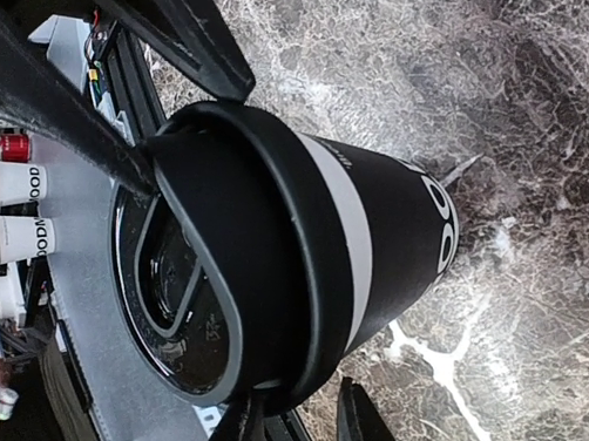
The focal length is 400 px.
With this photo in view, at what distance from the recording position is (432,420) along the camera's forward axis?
0.593 ft

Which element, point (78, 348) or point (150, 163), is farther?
point (78, 348)

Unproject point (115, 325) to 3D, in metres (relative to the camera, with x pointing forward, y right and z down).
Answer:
(0.433, -0.211, 0.126)

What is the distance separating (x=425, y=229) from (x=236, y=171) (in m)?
0.071

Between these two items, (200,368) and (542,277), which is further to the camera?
(542,277)

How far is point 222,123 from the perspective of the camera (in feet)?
0.298

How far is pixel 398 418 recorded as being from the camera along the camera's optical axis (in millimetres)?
194

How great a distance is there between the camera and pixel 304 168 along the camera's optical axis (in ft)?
0.270

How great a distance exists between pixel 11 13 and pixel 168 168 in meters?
0.078

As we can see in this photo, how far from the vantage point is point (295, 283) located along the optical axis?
0.256 feet

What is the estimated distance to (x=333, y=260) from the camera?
7.8 cm

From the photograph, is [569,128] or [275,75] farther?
[275,75]

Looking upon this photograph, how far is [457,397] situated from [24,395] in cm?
100.7

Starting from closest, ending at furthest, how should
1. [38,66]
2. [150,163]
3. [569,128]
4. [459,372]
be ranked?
[38,66] → [150,163] → [569,128] → [459,372]

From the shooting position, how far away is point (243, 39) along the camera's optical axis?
0.824 ft

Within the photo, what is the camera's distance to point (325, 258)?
77mm

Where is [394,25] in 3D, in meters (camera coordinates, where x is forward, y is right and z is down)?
(0.177, 0.049, -0.095)

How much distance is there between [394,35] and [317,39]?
0.050 meters

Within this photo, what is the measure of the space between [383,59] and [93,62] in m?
0.412

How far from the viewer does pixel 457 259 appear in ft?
0.553

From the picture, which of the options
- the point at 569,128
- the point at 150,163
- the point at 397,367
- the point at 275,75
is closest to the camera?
the point at 150,163

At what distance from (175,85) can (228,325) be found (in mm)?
279

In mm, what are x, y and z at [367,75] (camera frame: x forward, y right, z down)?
(191, 37, -73)
